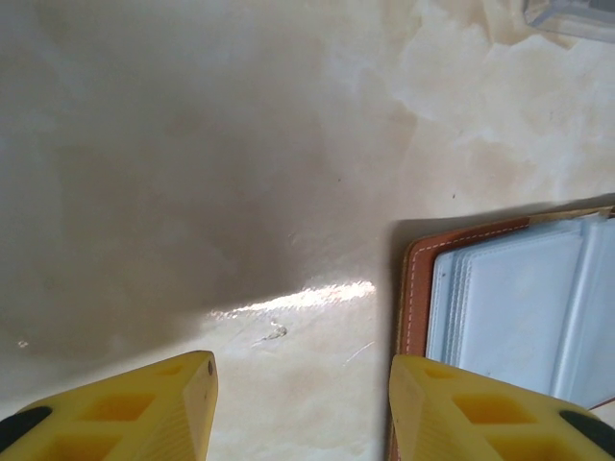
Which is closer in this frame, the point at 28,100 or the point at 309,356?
the point at 28,100

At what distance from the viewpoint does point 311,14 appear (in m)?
0.092

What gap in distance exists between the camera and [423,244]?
0.117m

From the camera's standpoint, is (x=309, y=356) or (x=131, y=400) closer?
(x=131, y=400)

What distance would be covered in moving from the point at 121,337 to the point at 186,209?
0.124 ft

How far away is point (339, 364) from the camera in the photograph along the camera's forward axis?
0.419 ft

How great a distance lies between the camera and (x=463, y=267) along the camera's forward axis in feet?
0.395

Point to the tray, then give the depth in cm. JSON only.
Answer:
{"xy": [577, 15], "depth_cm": 12.2}

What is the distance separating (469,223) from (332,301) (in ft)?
0.184

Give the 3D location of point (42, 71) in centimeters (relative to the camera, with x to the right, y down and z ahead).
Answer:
(-5.3, -3.3, 7.6)

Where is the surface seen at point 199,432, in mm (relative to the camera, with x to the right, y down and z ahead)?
(-22, 43, 80)

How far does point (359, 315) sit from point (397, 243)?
2.7 centimetres

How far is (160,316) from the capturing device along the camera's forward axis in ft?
0.328

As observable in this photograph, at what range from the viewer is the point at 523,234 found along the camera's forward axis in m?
0.131

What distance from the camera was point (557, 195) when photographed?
0.144m

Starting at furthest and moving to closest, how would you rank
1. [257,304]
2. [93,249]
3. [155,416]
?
[257,304] > [93,249] > [155,416]

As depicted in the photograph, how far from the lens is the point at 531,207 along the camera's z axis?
14.1 centimetres
